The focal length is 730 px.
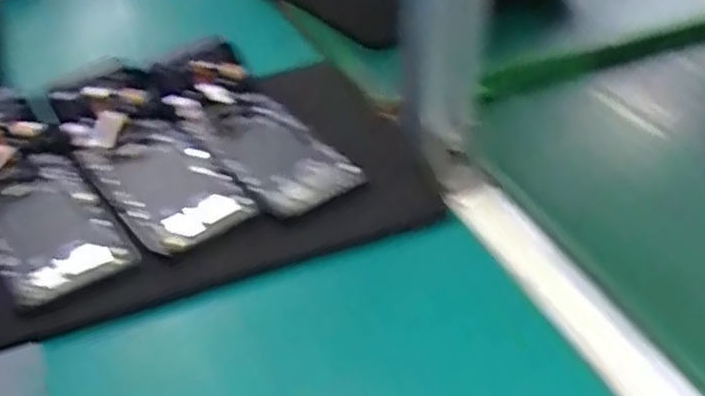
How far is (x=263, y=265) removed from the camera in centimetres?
49.9

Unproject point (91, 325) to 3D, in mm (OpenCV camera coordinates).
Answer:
(-169, 83, 459)

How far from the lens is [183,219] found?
1.666 feet

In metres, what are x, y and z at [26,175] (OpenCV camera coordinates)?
(-0.252, -0.018, 0.548)

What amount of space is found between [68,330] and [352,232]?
201 mm

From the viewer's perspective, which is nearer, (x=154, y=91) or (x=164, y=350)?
(x=164, y=350)

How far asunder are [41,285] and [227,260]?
123mm

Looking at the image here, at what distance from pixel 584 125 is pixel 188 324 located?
946mm

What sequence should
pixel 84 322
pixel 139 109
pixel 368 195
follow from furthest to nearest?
1. pixel 139 109
2. pixel 368 195
3. pixel 84 322

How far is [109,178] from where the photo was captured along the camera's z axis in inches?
21.88

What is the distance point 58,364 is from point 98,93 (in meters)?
0.233

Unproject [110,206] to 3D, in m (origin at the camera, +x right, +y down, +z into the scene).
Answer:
(-0.178, 0.006, 0.524)

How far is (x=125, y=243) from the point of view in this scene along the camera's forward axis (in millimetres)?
499

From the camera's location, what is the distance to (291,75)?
65.6cm

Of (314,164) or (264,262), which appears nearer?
(264,262)

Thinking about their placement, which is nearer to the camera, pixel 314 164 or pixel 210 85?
pixel 314 164

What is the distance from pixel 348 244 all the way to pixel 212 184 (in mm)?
108

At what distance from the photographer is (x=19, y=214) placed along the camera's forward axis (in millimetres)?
526

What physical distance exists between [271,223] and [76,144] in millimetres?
187

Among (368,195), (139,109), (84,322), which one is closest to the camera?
(84,322)

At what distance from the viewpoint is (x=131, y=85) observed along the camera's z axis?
23.72 inches

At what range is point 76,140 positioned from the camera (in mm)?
579

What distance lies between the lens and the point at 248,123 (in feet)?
1.955
